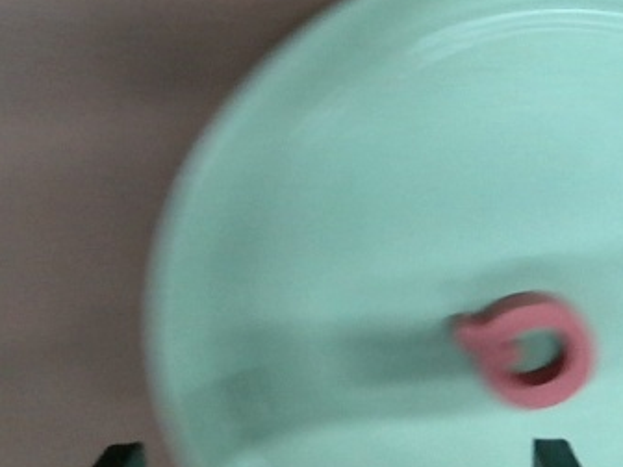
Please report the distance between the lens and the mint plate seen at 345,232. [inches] I'd say 7.4 inches.
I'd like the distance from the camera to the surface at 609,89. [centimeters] About 16.5 centimeters from the camera.
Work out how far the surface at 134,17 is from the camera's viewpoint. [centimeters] Somewhere near 17.9 centimeters.
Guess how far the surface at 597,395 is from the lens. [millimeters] 197 millimeters, roughly.
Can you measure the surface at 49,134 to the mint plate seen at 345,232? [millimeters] Somewhere around 82 millimeters.
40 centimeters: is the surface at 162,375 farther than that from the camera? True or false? False.
